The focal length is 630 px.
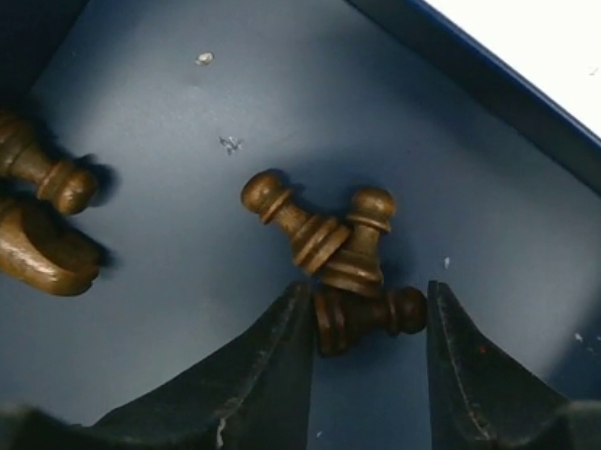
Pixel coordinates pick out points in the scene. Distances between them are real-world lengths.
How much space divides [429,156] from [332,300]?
0.046 meters

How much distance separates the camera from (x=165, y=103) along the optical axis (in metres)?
0.162

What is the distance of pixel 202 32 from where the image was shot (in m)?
0.158

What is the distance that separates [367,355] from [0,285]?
96 millimetres

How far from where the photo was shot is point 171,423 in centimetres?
7.1

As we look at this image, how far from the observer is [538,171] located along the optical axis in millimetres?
159

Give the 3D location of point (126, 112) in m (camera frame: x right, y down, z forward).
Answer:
(-0.042, -0.028, 0.163)

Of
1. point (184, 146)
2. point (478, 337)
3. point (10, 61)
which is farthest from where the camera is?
point (184, 146)

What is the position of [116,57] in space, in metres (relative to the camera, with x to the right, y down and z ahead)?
(-0.044, -0.041, 0.160)

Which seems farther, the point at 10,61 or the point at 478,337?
the point at 10,61

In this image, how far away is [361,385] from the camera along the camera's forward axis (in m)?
0.173

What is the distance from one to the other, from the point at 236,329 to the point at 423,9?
0.334 ft

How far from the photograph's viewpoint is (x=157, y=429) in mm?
69

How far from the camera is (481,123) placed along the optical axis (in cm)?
15.7

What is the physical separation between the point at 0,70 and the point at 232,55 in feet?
0.163

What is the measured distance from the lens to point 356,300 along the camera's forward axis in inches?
5.85

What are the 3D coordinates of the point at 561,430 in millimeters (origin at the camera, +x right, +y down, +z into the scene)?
(15, 12, 35)

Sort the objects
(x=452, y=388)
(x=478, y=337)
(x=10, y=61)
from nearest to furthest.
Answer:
(x=452, y=388), (x=478, y=337), (x=10, y=61)

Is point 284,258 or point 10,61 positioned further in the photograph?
point 284,258

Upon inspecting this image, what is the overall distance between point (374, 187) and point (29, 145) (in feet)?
0.263

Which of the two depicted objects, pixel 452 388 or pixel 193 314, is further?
pixel 193 314

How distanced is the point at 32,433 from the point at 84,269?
124mm

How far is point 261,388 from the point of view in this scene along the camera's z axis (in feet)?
0.280
